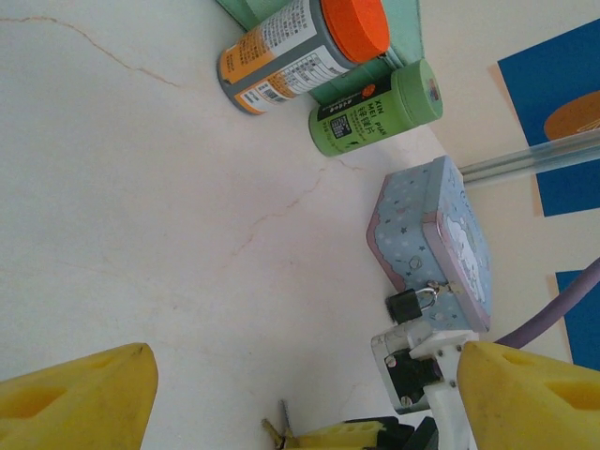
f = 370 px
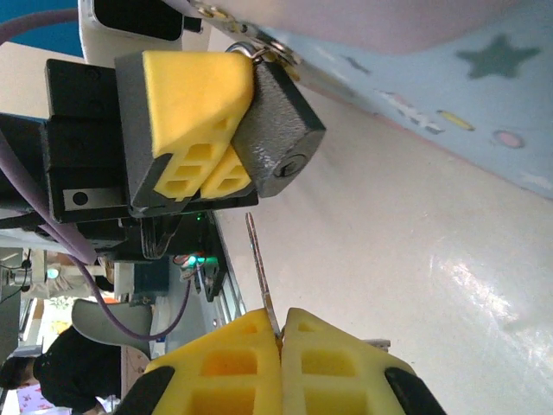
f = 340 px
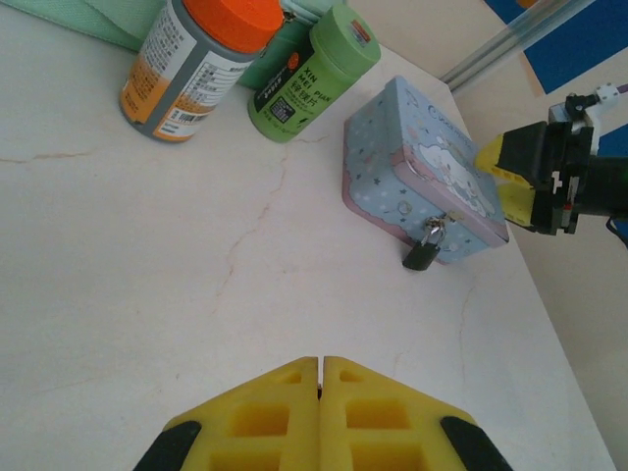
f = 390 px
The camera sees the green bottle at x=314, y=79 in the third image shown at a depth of 0.278 m.
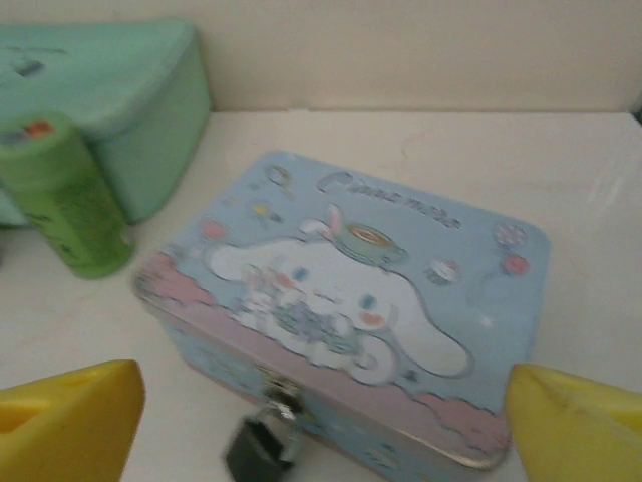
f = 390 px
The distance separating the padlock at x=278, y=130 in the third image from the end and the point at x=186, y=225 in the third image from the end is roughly 0.386 m.
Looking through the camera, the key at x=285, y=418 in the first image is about 0.245 m away.
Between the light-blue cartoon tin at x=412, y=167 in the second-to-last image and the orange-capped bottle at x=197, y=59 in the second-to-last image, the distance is 0.189 m.
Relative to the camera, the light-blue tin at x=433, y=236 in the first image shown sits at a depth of 0.344 m.
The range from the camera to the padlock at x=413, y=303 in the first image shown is 0.383 m.
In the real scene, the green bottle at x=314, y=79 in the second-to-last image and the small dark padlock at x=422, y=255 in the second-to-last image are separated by 0.198 m, point to point.
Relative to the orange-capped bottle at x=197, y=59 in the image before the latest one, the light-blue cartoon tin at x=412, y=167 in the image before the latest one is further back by 0.120 m.
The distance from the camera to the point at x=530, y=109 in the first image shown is 0.646 m.
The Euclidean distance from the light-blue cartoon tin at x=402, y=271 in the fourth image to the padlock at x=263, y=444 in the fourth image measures 0.101 m.
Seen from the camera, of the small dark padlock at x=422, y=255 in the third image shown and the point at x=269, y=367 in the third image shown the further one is the small dark padlock at x=422, y=255 in the third image shown.
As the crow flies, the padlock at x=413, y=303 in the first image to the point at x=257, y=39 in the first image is 0.289 m.
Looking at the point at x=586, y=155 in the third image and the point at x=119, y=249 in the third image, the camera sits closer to the point at x=119, y=249 in the third image.
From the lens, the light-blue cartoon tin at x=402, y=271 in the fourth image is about 0.184 m away.
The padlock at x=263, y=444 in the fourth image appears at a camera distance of 0.177 m.
